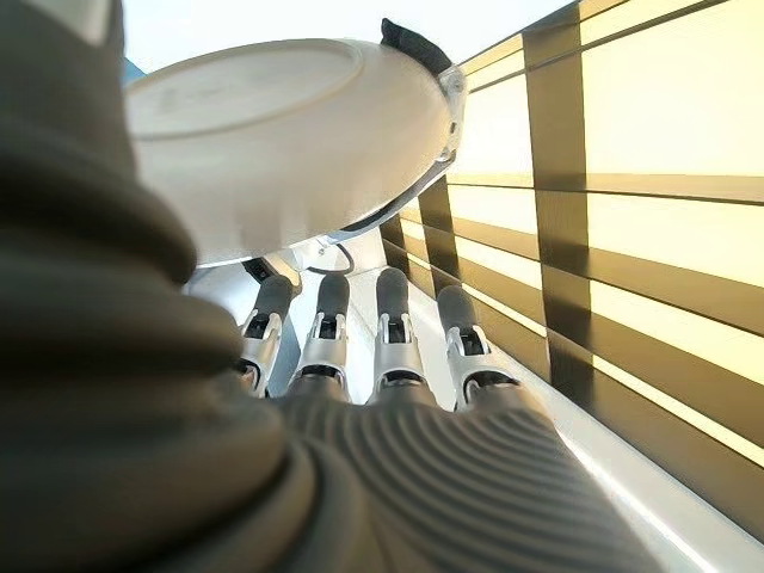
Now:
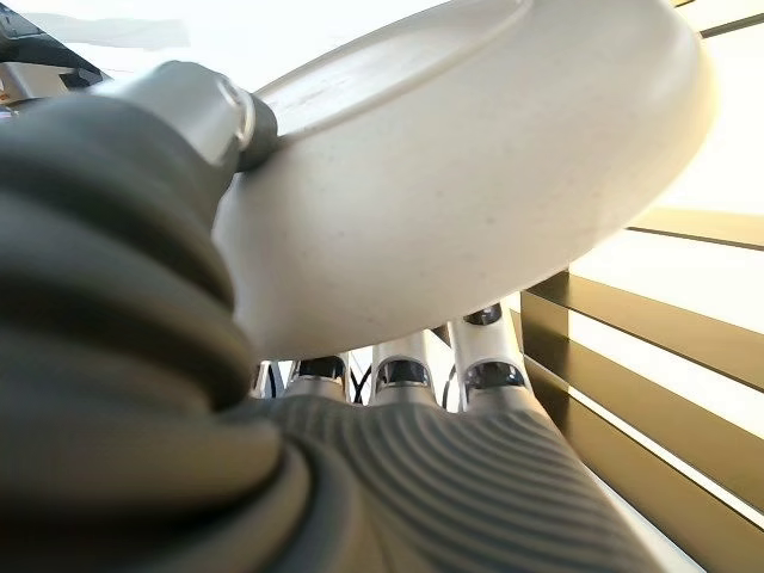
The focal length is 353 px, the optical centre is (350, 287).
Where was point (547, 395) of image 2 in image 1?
[570, 367]
